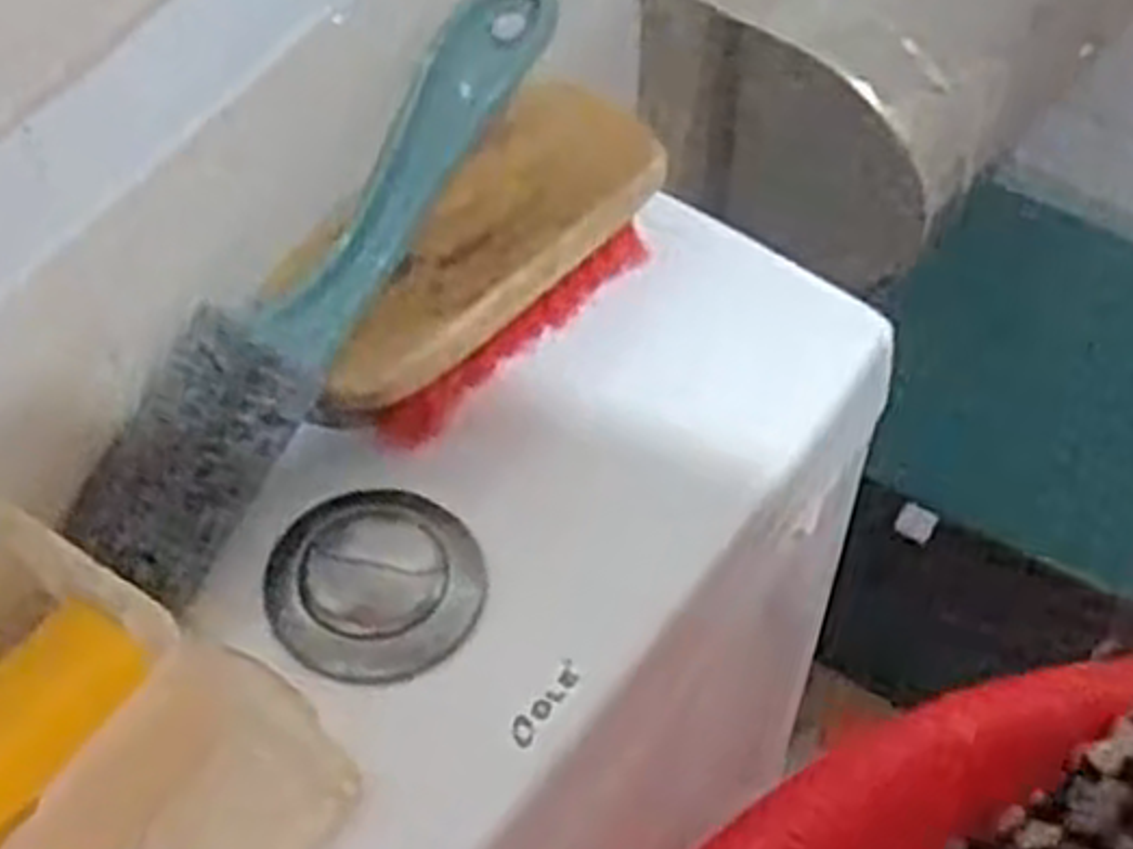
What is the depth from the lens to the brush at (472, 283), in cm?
46.8
